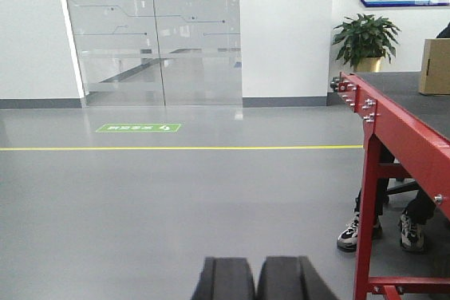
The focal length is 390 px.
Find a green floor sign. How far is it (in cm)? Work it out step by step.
Location: (108, 128)
Edge pixels: (99, 128), (179, 128)
Apparent size = 179 − 99 = 80 px
Physical size ≈ 72.7 cm
Distance from the camera = focal length × physical size / apparent size = 390 × 72.7 / 80 = 354.4 cm
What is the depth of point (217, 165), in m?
2.681
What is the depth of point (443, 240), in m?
1.806
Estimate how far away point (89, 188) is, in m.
2.373
